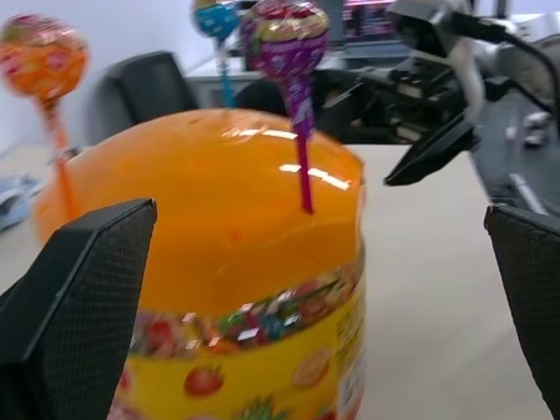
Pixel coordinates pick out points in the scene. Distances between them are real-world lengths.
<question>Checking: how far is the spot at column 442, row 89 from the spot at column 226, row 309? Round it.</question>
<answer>Approximately 10 in.</answer>
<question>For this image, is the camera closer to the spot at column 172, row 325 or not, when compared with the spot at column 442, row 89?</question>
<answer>yes</answer>
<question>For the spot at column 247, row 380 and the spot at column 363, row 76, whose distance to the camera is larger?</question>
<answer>The spot at column 363, row 76, it's more distant.</answer>
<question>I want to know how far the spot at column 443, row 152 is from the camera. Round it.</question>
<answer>13 in or so.</answer>
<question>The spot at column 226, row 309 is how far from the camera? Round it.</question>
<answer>7 in from the camera.</answer>
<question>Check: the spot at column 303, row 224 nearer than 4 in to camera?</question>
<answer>no</answer>
